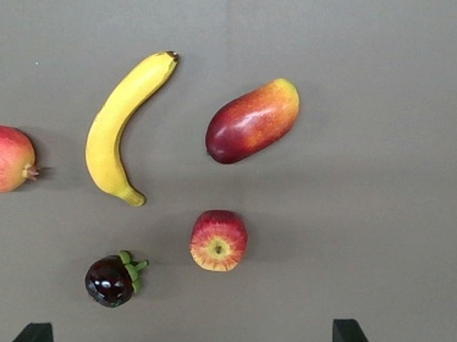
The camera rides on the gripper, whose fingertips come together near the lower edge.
From where the picture was taken, the banana @ (122,125) is about 54.9 centimetres away.
Aiming the tool tip at the banana @ (122,125) without moving forward requires 11.0 centimetres left and 6.0 centimetres up.
